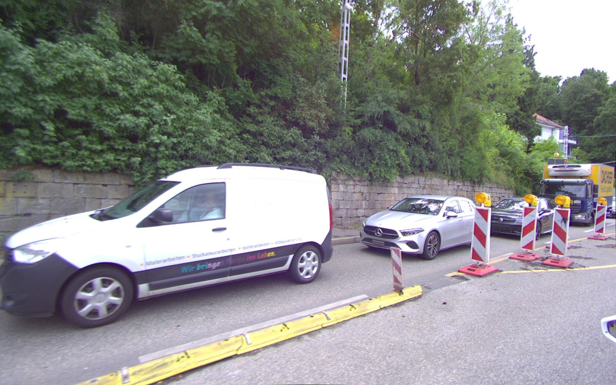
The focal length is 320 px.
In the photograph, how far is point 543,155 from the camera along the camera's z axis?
28247mm

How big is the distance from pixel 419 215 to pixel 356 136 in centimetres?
617

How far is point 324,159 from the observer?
1112 centimetres

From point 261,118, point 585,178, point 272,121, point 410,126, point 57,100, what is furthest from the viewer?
point 585,178

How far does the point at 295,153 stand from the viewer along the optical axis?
999 centimetres

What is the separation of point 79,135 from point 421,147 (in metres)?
12.8

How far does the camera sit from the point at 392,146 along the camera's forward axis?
12473 mm

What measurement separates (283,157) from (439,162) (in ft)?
29.4

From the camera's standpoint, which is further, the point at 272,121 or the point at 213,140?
the point at 272,121

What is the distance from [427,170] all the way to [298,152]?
7.72 meters

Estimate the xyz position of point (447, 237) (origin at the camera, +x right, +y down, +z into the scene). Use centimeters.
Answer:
(344, 103, 790)

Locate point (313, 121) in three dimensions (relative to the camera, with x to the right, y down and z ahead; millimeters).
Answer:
(91, -2298, 10317)

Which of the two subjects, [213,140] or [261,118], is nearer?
[213,140]

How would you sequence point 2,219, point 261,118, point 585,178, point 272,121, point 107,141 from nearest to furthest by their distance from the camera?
point 2,219, point 107,141, point 261,118, point 272,121, point 585,178

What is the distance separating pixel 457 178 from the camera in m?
16.7

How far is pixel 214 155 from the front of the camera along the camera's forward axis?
8275 millimetres

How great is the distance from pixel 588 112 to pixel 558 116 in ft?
19.2

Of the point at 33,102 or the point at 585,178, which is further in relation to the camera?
the point at 585,178

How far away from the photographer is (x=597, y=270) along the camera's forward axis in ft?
21.6

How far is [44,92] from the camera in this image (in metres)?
5.86

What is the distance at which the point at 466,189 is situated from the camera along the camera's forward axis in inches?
696

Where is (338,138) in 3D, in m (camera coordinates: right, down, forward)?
(1.00, -1.94, 11.33)

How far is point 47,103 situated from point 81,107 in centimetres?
55
